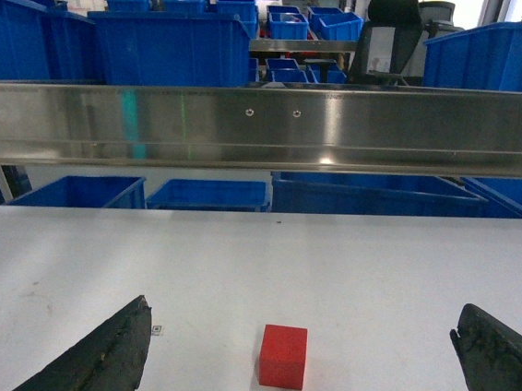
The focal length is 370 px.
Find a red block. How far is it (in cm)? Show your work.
Pixel: (282, 359)
Endpoints: (279, 387), (286, 326)
Size in the image = sqrt((286 - 279)**2 + (387 - 326)**2) = 61 px
True size ~ 4.8 cm
Distance from the camera = focal length * true size / size in the image = 370 * 4.8 / 61 = 29.1 cm
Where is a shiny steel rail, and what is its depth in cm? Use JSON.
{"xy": [407, 129], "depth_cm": 45.5}
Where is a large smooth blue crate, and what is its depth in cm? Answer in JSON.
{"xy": [148, 48], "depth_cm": 89.1}
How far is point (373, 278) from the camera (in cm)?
42.6
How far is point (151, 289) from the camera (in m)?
0.402
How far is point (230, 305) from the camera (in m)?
0.382
